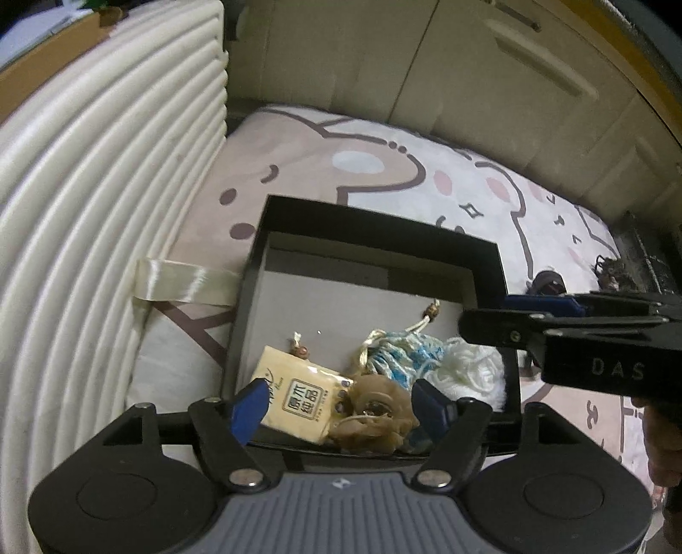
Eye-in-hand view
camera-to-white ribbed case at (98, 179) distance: 0.14m.
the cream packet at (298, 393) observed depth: 0.21m.
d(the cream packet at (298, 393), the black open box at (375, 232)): 0.14m.
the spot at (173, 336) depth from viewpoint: 0.24m.
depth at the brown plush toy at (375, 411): 0.19m.
